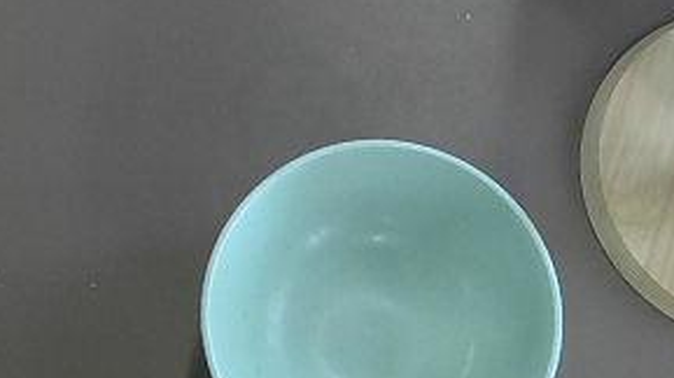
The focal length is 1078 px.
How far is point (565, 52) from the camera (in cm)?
48.7
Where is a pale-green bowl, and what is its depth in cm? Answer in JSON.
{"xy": [380, 318], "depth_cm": 44.8}
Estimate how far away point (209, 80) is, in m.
0.485
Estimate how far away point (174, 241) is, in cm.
46.7
